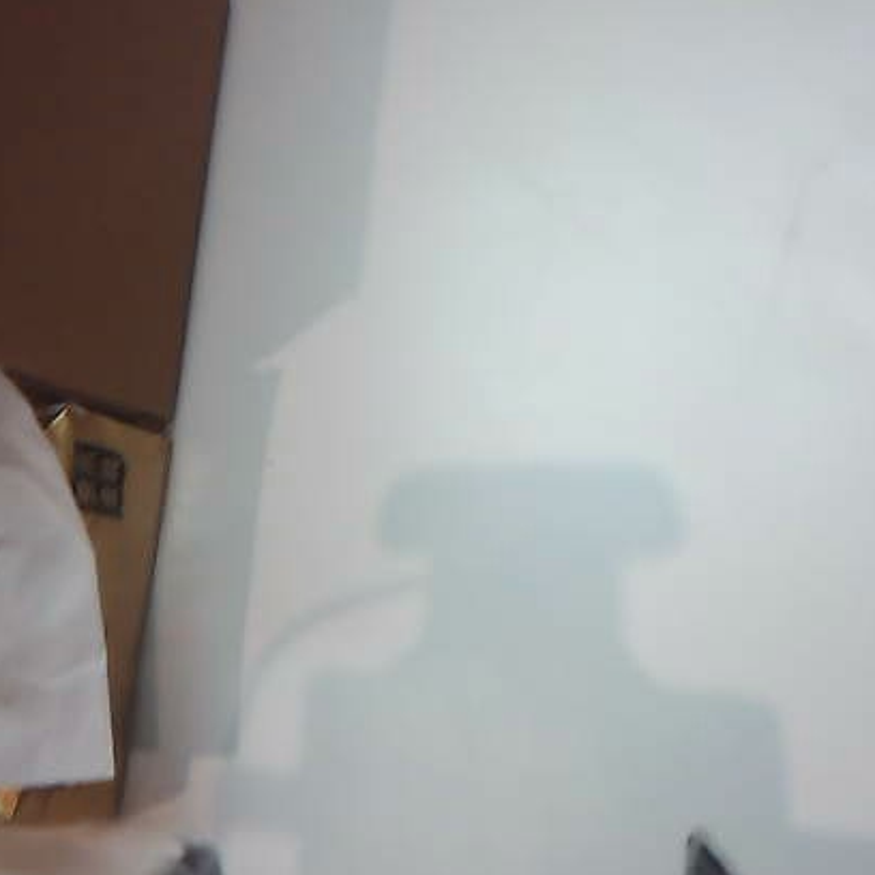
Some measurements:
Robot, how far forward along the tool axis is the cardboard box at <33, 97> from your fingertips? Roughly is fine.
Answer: 0.25 meters
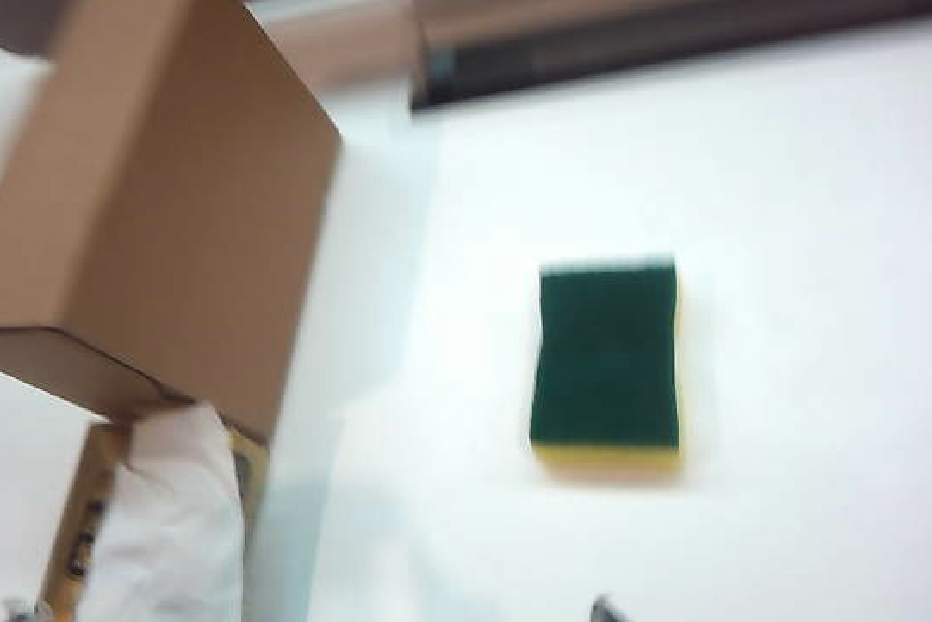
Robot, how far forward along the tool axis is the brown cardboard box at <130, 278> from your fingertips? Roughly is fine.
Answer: 0.26 meters
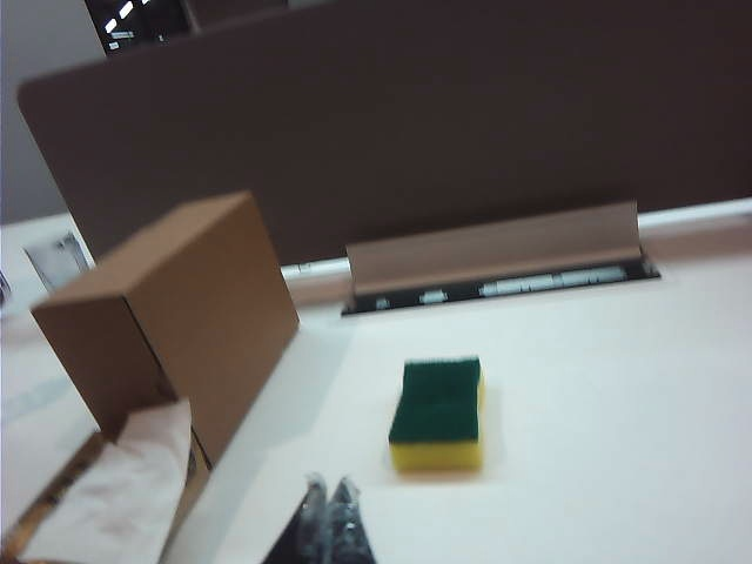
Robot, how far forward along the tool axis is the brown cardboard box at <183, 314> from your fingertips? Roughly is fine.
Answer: 0.31 meters
